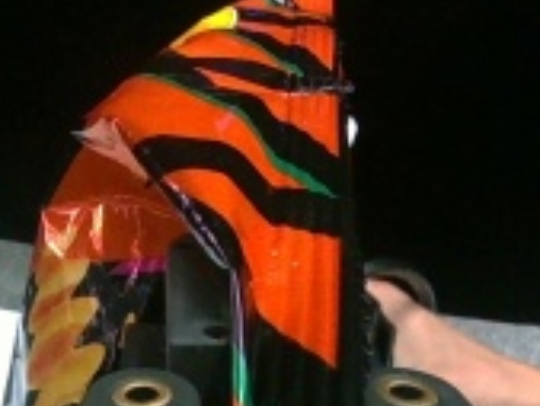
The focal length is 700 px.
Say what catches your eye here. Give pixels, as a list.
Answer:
- chip bag (244,215)

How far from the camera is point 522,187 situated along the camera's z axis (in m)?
1.215

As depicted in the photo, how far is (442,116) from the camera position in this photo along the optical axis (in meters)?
1.164

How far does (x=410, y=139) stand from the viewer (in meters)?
1.186

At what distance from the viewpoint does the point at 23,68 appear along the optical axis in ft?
3.914

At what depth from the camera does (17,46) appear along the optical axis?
46.16 inches

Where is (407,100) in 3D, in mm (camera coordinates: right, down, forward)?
(211, -159, 1157)

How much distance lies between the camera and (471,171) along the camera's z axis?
47.59 inches

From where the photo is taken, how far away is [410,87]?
3.755ft

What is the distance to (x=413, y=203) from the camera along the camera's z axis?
4.088ft

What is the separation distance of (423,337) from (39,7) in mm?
1008

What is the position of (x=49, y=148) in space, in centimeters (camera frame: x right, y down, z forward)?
(-41.3, -10.2, 126.8)
